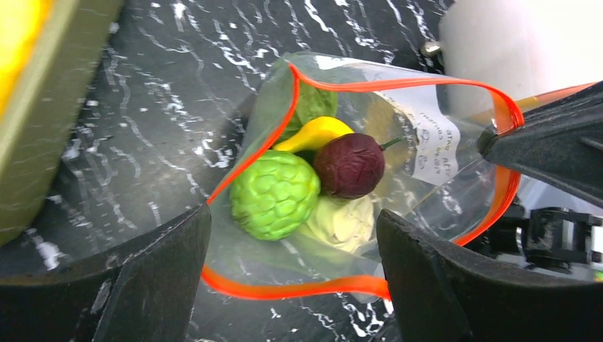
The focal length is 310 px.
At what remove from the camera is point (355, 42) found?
465 mm

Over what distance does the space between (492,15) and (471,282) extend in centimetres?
43.4

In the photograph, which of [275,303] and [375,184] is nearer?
[375,184]

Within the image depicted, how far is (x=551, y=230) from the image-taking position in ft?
1.377

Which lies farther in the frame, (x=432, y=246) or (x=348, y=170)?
(x=348, y=170)

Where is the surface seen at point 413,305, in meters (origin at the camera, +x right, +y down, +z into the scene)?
(0.038, 0.043, 0.099)

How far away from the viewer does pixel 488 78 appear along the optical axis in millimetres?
388

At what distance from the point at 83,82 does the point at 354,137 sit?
0.242 metres

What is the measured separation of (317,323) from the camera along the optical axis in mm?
396

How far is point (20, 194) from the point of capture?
210mm

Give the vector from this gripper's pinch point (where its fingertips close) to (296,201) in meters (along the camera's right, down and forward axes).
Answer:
(0.003, 0.001, 0.079)

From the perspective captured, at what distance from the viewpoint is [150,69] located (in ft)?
1.135

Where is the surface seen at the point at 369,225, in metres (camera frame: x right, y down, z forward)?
(0.061, 0.043, 0.257)

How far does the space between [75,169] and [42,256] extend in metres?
0.087

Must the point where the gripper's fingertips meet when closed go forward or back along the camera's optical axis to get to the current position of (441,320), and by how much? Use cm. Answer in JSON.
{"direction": "back", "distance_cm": 7.0}

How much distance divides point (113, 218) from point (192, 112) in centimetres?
14.3

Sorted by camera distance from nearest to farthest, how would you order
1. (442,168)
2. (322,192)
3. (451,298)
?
(451,298)
(442,168)
(322,192)

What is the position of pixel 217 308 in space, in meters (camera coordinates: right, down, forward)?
(-0.089, 0.154, 0.349)

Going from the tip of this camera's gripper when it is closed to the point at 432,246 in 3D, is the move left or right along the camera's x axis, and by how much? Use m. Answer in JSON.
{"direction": "right", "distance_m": 0.043}

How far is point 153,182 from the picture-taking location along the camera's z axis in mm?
336

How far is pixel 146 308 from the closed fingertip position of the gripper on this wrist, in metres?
0.077

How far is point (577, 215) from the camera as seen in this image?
409 millimetres

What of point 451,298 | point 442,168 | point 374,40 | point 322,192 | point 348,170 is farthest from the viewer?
point 374,40

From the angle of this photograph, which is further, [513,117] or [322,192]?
[322,192]

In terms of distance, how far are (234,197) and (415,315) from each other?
6.41 inches

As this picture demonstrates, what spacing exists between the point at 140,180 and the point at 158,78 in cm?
11.8

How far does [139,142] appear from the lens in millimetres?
334
